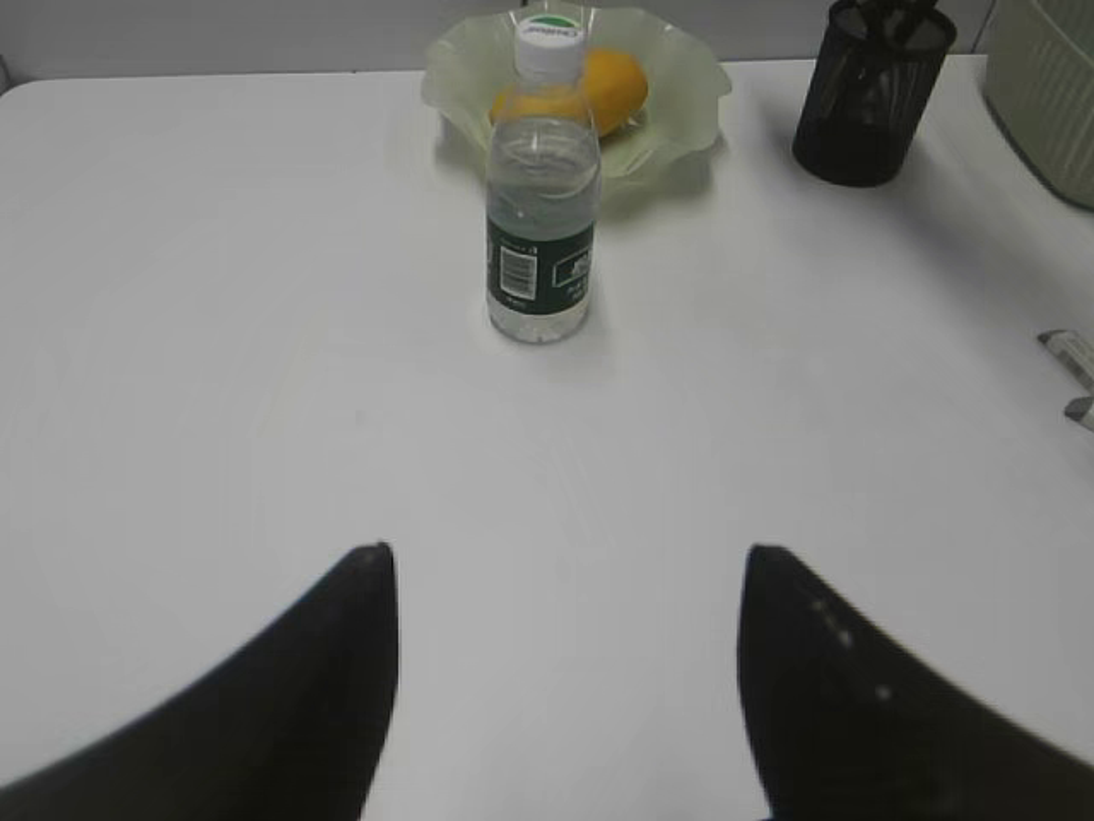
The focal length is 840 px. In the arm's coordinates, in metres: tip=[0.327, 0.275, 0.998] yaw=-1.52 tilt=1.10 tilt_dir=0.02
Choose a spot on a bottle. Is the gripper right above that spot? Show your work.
Bottle: at (544, 149)
Going straight down, the gripper lands: below the picture
Offset right in the picture ≈ -0.001 m
Offset up in the picture ≈ 0.284 m
Picture right, in the arm's axes = (cos(yaw), sin(yaw)) = (cos(-1.52), sin(-1.52)) = (0.051, -0.999)
Picture up, in the arm's axes = (-sin(yaw), cos(yaw)) = (0.999, 0.051)
Move = offset right × picture right + offset up × picture up = -0.001 × (0.051, -0.999) + 0.284 × (0.999, 0.051) = (0.284, 0.015) m
Goal = tip + move = (0.327, 0.275) + (0.284, 0.015) = (0.611, 0.290) m
Distance to move = √(0.284² + 0.015²) = 0.284 m
Lined up (within 0.02 m)? 0.284 ≥ 0.02, so no
